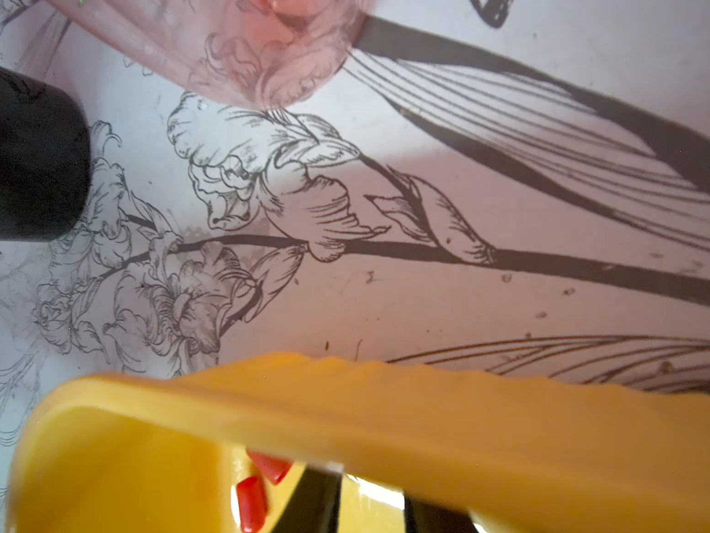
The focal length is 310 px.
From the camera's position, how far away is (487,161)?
0.092m

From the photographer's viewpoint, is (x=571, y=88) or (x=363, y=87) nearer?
(x=571, y=88)

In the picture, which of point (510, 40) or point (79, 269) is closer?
point (510, 40)

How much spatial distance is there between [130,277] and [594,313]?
21.0 cm

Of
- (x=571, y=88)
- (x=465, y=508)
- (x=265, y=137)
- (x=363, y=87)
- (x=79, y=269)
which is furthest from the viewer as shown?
(x=79, y=269)

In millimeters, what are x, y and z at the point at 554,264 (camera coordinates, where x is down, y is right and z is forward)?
(0, 57, 84)

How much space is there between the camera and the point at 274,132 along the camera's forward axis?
12.9cm

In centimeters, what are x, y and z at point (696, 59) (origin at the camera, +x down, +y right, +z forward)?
(-4.7, 8.3, 6.9)

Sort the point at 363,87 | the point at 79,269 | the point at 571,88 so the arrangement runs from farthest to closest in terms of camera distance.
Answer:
the point at 79,269, the point at 363,87, the point at 571,88

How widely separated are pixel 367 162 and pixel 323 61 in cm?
4.2

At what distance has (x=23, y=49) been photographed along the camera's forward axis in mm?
228

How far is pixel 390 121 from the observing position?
4.17 inches

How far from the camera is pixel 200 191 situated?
150 mm

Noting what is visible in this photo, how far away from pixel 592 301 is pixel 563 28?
0.071 m

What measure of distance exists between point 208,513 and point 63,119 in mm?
208

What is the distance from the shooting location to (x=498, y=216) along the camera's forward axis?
3.57 inches

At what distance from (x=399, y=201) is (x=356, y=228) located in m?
0.018

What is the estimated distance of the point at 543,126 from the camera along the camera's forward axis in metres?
0.085

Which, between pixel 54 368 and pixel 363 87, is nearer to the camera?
pixel 363 87

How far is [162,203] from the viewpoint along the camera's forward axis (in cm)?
16.3

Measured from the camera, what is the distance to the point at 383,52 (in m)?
0.107

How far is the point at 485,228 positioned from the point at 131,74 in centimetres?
19.8

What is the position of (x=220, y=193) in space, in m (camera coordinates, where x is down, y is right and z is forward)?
(-0.031, -0.061, 0.144)
